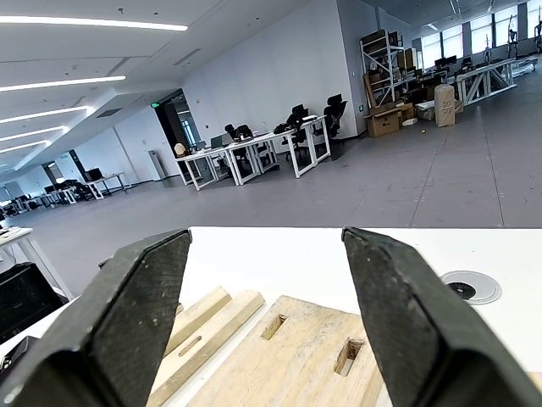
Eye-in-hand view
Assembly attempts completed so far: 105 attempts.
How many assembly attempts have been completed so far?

A total of 105 assembly attempts have been completed so far.

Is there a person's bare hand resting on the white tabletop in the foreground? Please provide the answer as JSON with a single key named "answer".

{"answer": "no"}

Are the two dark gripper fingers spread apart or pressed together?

Spread apart

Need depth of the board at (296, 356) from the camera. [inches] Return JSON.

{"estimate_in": 9.8}

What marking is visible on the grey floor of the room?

The grey floor is marked by thin, straight seam lines.

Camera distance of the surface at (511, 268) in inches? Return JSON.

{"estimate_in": 11.5}

